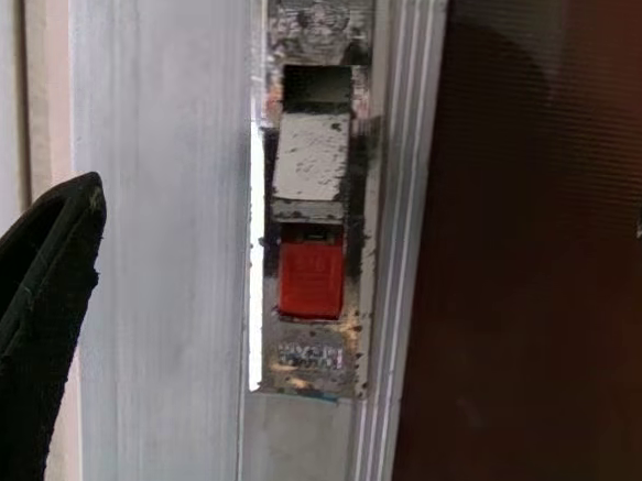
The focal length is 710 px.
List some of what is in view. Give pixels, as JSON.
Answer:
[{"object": "door", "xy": [161, 205]}, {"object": "red button", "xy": [312, 275]}]

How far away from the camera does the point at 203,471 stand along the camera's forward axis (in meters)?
0.163

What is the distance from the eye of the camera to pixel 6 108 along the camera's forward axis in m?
0.372

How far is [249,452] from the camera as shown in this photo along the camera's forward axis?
162 millimetres

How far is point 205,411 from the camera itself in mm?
160

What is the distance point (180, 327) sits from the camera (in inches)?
6.20

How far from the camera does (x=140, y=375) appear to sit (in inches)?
6.33
